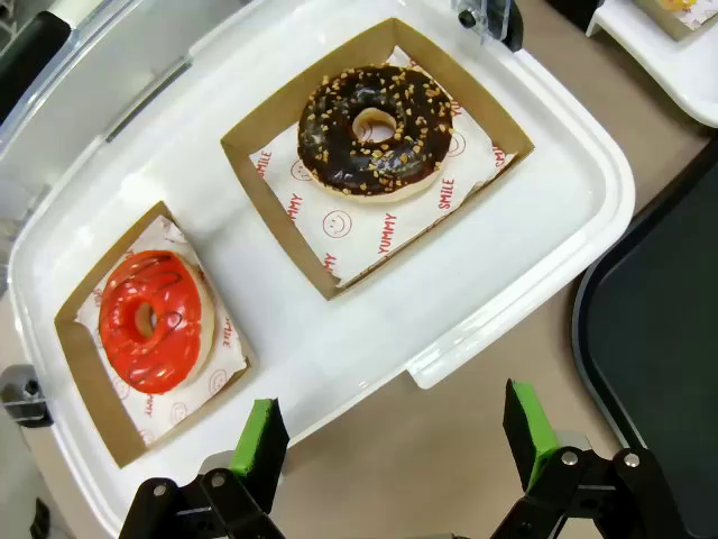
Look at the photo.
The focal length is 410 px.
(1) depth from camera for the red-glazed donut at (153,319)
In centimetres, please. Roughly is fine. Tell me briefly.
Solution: The red-glazed donut at (153,319) appears at a camera distance of 25cm.
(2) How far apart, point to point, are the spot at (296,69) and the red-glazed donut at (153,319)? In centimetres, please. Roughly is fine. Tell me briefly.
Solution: The spot at (296,69) and the red-glazed donut at (153,319) sit about 21cm from each other.
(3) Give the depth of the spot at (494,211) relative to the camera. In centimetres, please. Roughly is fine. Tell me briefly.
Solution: Relative to the camera, the spot at (494,211) sits at a depth of 23cm.
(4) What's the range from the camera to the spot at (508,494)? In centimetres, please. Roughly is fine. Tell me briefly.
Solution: The spot at (508,494) lies at roughly 21cm from the camera.
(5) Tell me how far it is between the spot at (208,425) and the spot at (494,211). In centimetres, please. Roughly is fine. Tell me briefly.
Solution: Between the spot at (208,425) and the spot at (494,211), the distance is 23cm.
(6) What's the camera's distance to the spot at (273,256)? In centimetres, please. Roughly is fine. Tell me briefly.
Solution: The estimated depth of the spot at (273,256) from the camera is 26cm.
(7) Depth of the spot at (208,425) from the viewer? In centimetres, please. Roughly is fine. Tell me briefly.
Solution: The camera sees the spot at (208,425) at a depth of 25cm.
